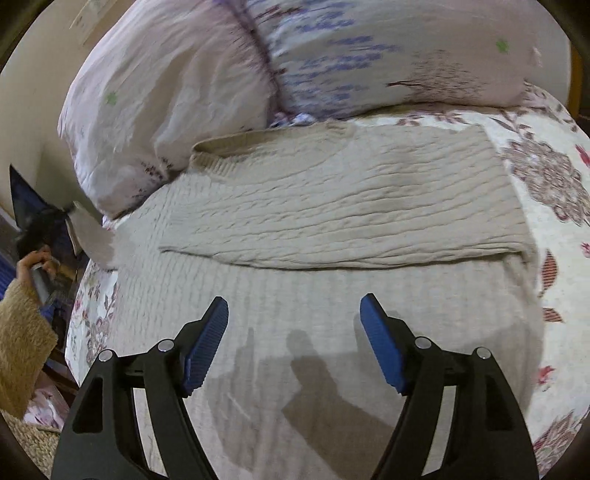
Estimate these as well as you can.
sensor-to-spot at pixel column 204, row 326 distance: 8.7cm
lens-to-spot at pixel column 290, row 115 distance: 30.9cm
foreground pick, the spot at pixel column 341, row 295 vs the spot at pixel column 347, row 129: the spot at pixel column 341, row 295
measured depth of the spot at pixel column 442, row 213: 15.6cm
